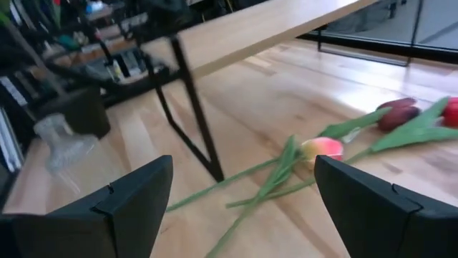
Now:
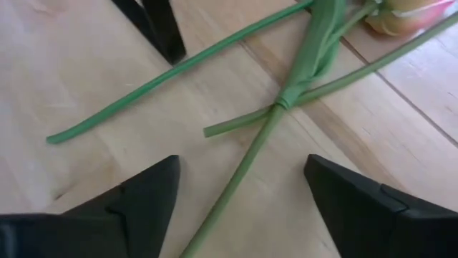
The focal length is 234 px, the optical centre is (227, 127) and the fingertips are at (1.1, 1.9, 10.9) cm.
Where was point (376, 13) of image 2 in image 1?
[303, 161]
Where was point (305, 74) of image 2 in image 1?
[270, 182]
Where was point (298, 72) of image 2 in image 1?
[269, 183]
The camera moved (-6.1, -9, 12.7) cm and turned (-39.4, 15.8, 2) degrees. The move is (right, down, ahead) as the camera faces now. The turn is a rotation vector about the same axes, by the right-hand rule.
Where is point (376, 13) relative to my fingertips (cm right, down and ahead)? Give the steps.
Same point in image 1: (303, 161)
Lens distortion: small
Without the rotation = (303, 161) rotated by (39.4, -15.8, -2) degrees = (238, -15)
Parallax in x = 238 − 376 = -138 px
Pixels from centre = 238 − 227 = 11 px
Depth = (focal length × move right − pixels from centre × move ahead) ÷ parallax = (234 × (-6.1) − 11 × 12.7) ÷ (-138) = (-1427.4 − 139.7) ÷ (-138) = -1567.1 ÷ (-138) = 11.4 cm
Right of the camera = (x − centre x) × depth ÷ focal length = (376 − 227) × 11.4 ÷ 234 = 7.3 cm
Down from the camera = (y − centre y) × depth ÷ focal length = (13 − 127) × 11.4 ÷ 234 = -5.6 cm
Offset = (right, down, depth) − fingertips = (7.3, -5.6, 11.4) − (1.1, 1.9, 10.9) = (6.2, -7.5, 0.5) cm
If I closed now, would that point be between the fingertips? no
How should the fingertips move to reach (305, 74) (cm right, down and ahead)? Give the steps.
Same point in image 1: (270, 182)
Lens distortion: small
Without the rotation = (270, 182) rotated by (39.4, -15.8, -2) degrees = (202, 11)
Parallax in x = 202 − 305 = -103 px
Pixels from centre = 202 − 227 = -25 px
Depth = (focal length × move right − pixels from centre × move ahead) ÷ parallax = (234 × (-6.1) − (-25) × 12.7) ÷ (-103) = (-1427.4 − (-317.5)) ÷ (-103) = -1109.9 ÷ (-103) = 10.8 cm
Right of the camera = (x − centre x) × depth ÷ focal length = (305 − 227) × 10.8 ÷ 234 = 3.6 cm
Down from the camera = (y − centre y) × depth ÷ focal length = (74 − 127) × 10.8 ÷ 234 = -2.4 cm
Offset = (right, down, depth) − fingertips = (3.6, -2.4, 10.8) − (1.1, 1.9, 10.9) = (2.5, -4.3, -0.1) cm
If I closed now, would that point be between the fingertips? no
